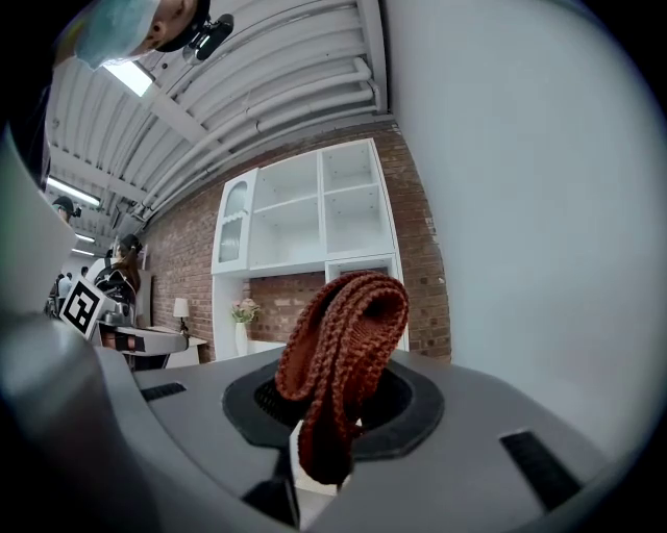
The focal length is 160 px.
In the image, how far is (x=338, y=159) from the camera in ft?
2.749

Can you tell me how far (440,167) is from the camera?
65.0 cm

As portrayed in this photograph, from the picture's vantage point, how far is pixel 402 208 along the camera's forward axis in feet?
3.070

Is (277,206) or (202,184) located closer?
(277,206)

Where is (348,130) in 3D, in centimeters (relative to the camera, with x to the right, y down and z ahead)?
(12.3, -122.5, 116.8)

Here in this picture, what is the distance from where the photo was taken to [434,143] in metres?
0.631

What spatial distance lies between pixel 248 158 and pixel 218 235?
117.1cm

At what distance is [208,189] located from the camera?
1.509m

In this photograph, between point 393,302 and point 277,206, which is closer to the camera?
point 393,302

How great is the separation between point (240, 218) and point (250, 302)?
0.530 meters

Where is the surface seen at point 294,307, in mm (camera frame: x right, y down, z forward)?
(-263, 275, 986)

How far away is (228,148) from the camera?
3.813 feet

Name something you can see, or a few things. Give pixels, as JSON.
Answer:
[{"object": "cloth", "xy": [339, 364]}]

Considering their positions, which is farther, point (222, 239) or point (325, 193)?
point (222, 239)

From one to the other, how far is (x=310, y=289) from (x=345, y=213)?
0.517 metres

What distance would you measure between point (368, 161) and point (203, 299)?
5.796 ft

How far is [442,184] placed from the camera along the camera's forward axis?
67.9 centimetres

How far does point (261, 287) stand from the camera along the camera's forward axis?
42.17 inches
